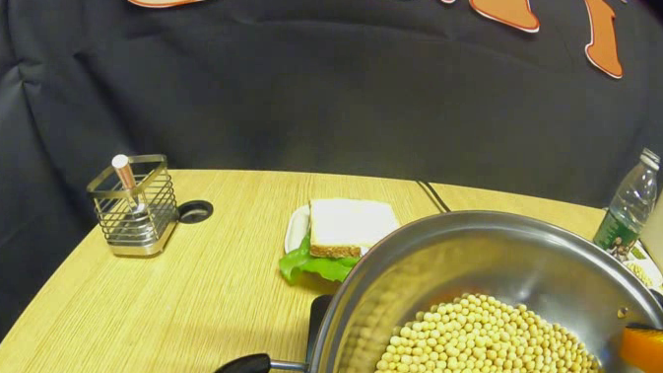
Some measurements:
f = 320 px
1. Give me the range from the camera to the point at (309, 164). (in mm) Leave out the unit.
637
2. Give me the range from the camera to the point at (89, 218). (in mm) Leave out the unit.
559
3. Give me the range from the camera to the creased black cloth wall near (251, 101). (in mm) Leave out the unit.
558
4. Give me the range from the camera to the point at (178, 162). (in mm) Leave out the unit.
632
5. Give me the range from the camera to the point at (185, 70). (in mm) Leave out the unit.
510
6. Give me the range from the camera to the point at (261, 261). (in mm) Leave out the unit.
416
